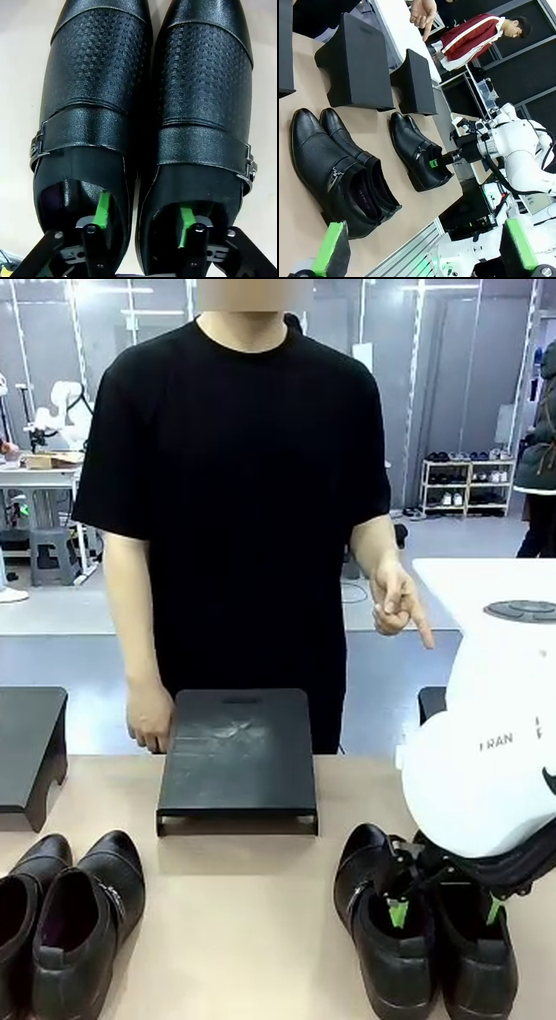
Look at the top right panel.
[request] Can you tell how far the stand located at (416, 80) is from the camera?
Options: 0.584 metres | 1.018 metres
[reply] 1.018 metres
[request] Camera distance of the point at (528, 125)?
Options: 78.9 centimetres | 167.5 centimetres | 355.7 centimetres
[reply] 78.9 centimetres
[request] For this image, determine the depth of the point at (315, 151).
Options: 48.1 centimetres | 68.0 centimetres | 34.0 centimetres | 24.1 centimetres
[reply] 48.1 centimetres
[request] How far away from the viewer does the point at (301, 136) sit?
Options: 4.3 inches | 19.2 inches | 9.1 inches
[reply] 19.2 inches
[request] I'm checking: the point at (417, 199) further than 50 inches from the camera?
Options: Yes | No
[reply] No
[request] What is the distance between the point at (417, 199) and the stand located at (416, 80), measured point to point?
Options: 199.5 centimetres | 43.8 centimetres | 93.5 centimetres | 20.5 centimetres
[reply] 43.8 centimetres
